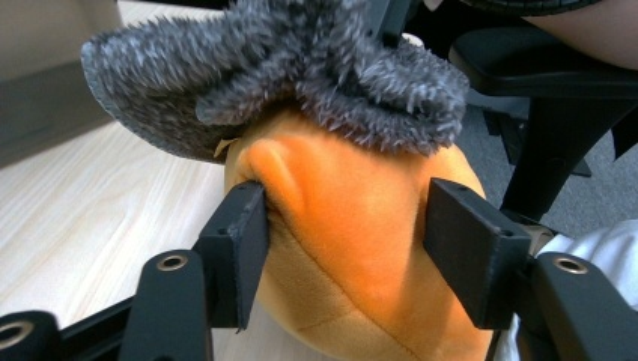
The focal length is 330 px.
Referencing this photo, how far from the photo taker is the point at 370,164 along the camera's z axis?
0.302 feet

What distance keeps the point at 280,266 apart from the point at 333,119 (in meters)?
0.045

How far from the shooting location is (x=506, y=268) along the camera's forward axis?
66 millimetres

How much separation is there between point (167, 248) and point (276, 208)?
0.478ft

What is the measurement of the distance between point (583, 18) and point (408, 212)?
286 millimetres

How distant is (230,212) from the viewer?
77 mm

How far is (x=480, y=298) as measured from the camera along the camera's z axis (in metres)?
0.070

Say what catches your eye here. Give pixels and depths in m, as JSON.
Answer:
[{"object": "orange plush", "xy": [354, 226], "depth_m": 0.091}]

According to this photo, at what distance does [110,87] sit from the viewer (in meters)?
0.107

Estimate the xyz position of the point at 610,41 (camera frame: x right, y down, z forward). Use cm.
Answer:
(24.5, -11.6, 27.1)

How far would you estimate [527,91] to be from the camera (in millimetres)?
284

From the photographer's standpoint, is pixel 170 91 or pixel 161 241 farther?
pixel 161 241

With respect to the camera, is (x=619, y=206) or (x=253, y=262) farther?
(x=619, y=206)

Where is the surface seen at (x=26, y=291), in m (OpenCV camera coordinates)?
(-0.165, 0.063, 0.184)

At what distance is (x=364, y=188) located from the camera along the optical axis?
0.092m

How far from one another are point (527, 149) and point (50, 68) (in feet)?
1.609

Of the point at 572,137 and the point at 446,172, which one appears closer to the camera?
the point at 446,172

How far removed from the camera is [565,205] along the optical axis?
1066mm
